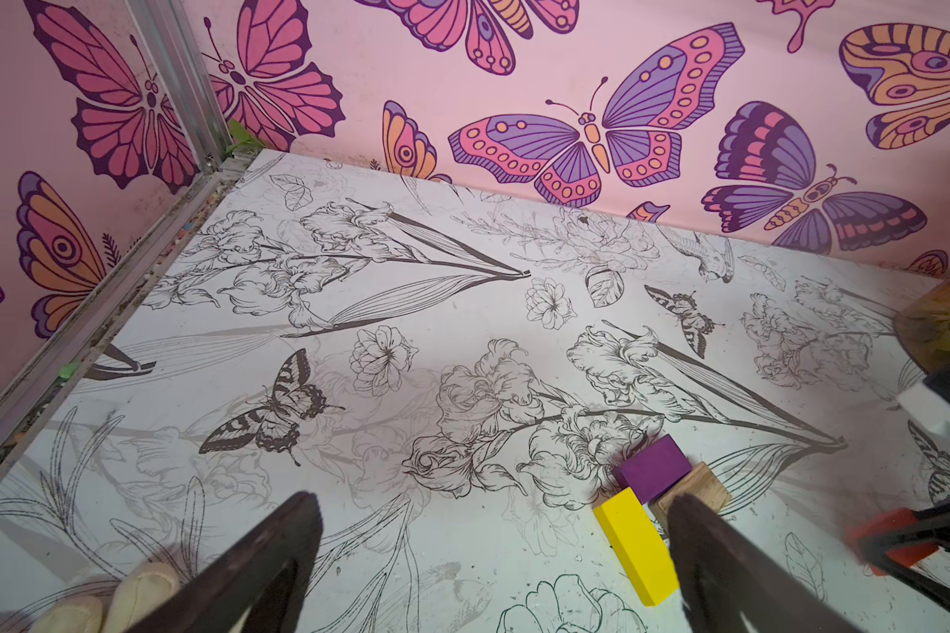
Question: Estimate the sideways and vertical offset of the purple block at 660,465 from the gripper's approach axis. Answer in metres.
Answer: right: 0.131; down: 0.143

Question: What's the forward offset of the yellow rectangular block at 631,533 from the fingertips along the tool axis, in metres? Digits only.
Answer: 0.096

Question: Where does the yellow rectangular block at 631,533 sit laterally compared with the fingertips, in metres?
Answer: right: 0.095

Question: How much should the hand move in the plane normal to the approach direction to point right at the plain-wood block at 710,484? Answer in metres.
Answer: right: 0.169; down: 0.154

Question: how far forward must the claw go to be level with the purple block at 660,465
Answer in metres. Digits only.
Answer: 0.140

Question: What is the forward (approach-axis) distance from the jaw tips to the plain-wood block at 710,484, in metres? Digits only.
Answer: 0.132

